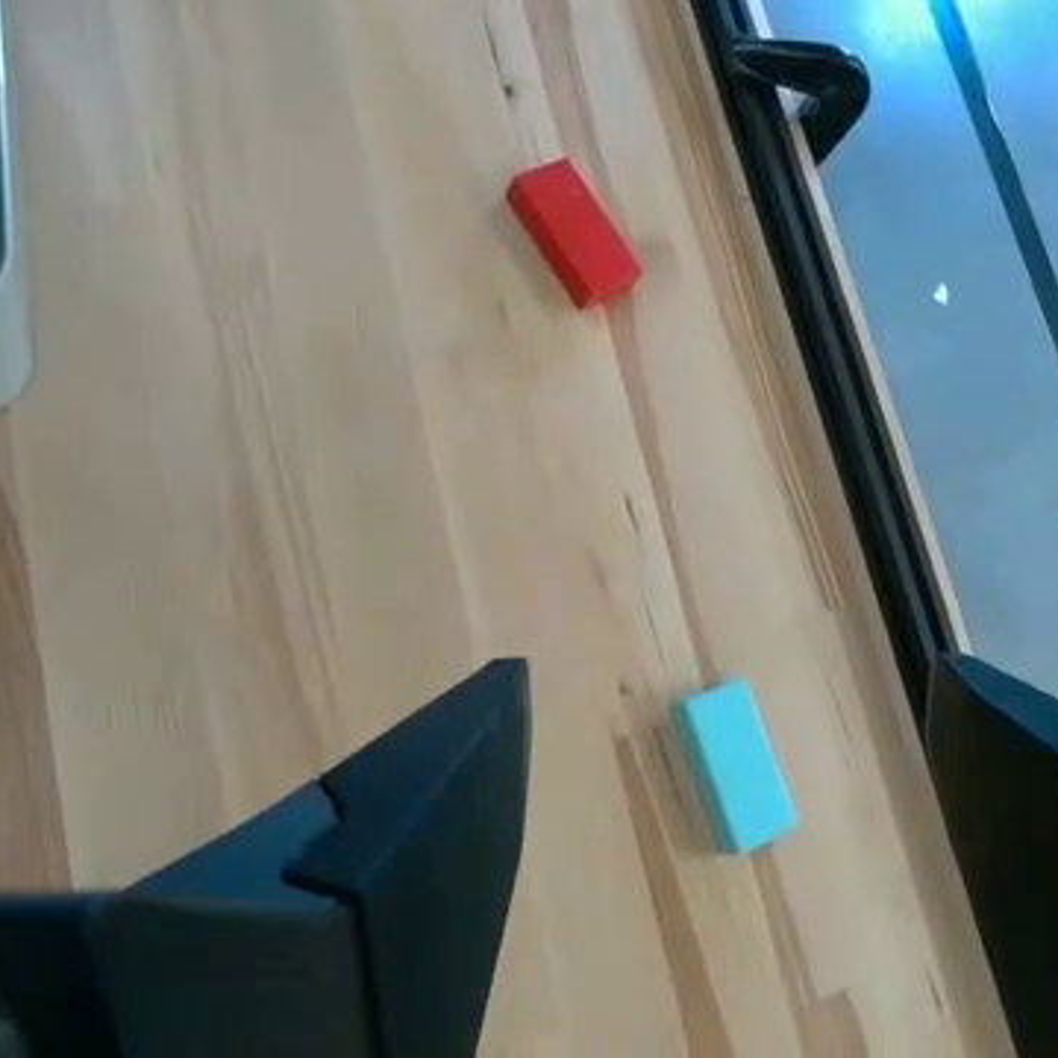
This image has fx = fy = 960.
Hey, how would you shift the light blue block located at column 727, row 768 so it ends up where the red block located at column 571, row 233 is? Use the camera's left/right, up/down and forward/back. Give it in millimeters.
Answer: Left 62 millimetres, up 216 millimetres, forward 40 millimetres
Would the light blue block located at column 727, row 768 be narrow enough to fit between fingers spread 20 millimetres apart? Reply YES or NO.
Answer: NO
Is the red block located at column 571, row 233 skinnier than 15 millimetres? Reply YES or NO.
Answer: NO
